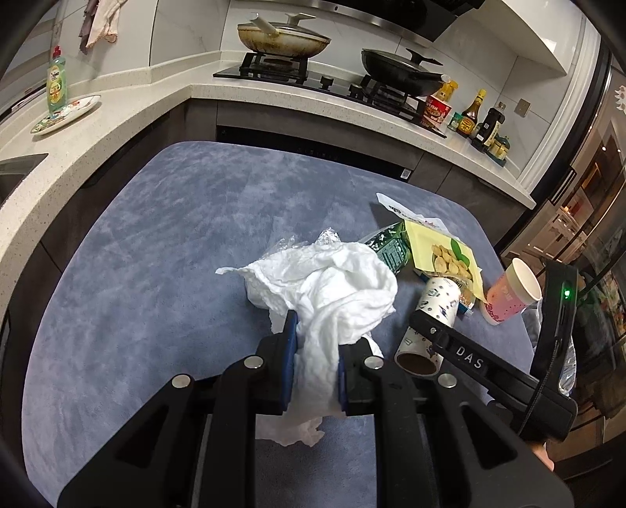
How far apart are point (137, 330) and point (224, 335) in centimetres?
8.5

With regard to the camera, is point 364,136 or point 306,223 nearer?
point 306,223

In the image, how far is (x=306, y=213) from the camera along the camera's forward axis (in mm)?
317

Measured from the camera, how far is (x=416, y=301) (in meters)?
0.263

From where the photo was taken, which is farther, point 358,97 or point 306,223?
point 358,97

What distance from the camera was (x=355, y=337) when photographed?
87 millimetres

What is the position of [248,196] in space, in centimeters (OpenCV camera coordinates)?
(-8.9, -7.8, 31.4)

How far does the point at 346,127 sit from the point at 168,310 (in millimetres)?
583

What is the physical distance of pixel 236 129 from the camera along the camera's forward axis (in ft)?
1.869

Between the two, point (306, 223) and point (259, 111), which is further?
point (259, 111)

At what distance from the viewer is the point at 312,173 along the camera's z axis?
38.7cm

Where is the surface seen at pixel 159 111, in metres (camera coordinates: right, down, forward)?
(-0.316, -0.292, 0.357)

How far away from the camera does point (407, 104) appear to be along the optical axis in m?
0.768

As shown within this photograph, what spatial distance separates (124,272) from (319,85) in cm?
71.5

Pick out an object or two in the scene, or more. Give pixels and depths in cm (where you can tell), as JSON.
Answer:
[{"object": "detergent bottle", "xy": [56, 82]}, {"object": "blue table mat", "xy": [156, 254], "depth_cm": 22.2}, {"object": "kitchen counter", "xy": [117, 117]}, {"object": "crumpled white tissue", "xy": [332, 289], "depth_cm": 9.8}, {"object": "stove", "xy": [313, 78], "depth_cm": 69.2}]

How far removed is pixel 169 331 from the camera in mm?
178

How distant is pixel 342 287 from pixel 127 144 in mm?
442

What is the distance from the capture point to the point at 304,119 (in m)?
0.552
